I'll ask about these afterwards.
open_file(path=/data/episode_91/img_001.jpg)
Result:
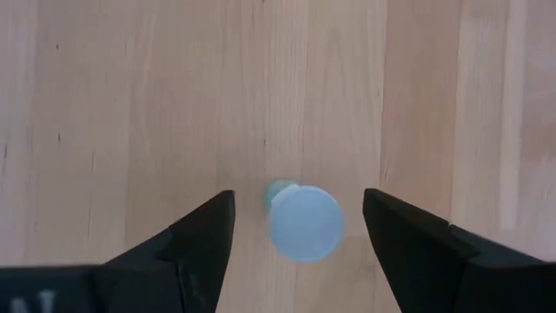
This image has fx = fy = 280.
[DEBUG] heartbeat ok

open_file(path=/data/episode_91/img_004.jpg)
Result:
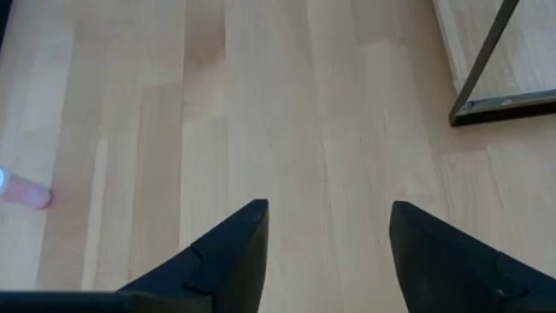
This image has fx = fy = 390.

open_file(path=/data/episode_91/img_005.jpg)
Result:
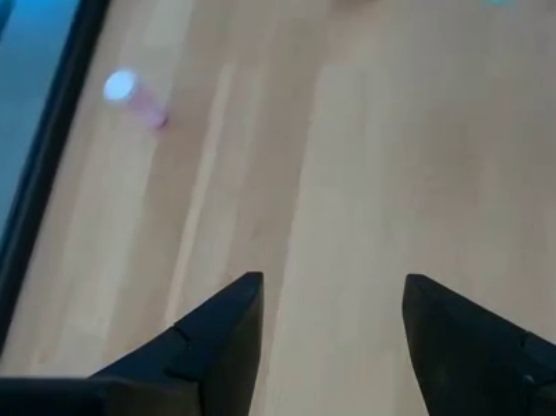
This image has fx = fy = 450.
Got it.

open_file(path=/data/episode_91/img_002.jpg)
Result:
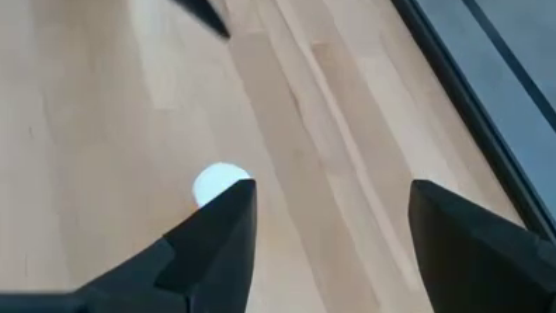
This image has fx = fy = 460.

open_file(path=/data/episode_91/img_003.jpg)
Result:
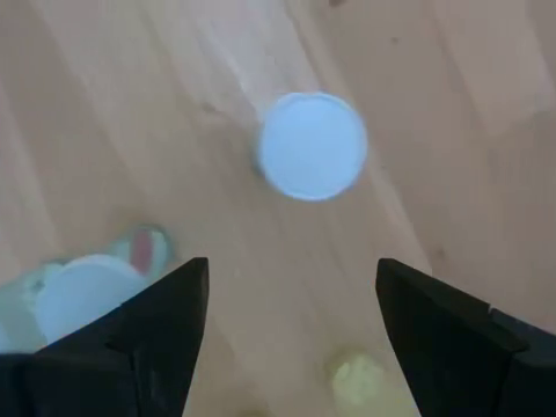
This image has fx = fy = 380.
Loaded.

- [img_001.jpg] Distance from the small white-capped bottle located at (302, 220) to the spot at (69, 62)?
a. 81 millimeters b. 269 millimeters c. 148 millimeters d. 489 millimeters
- c
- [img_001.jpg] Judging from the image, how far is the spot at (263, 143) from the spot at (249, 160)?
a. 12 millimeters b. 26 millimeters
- a
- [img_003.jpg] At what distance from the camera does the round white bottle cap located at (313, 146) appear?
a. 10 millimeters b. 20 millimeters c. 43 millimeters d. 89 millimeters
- d
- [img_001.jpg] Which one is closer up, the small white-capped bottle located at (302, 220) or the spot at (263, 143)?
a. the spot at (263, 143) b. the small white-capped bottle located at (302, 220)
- b
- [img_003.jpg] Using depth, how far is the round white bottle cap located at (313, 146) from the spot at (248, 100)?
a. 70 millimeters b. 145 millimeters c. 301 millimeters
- a
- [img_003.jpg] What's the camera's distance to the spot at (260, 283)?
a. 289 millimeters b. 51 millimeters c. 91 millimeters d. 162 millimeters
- d
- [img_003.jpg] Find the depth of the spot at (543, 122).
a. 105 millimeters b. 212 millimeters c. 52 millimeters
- b
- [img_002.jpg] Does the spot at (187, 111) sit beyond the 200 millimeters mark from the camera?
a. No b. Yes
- b
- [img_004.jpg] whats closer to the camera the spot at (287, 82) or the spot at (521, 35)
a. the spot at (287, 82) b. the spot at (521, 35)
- b
